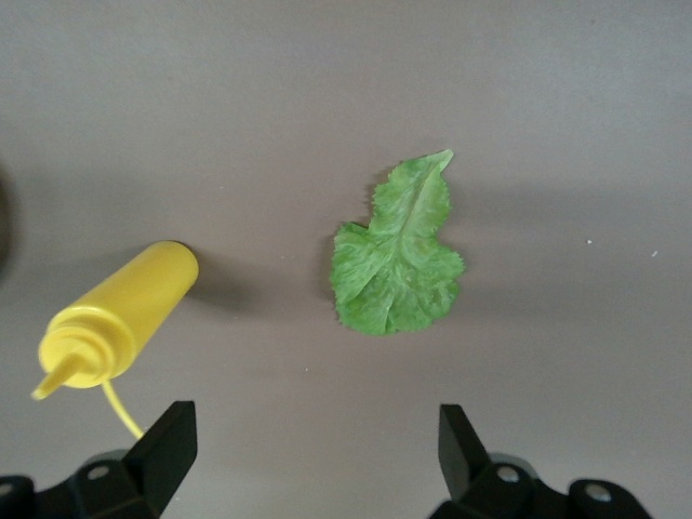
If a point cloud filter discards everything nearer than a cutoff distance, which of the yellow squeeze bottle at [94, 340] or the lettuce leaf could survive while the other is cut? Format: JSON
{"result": "the lettuce leaf"}
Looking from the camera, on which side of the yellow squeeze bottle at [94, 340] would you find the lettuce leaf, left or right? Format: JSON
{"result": "right"}
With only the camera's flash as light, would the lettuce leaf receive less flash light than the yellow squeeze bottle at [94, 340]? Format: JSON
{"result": "yes"}
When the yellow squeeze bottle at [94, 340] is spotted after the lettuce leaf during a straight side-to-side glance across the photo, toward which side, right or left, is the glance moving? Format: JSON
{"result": "left"}
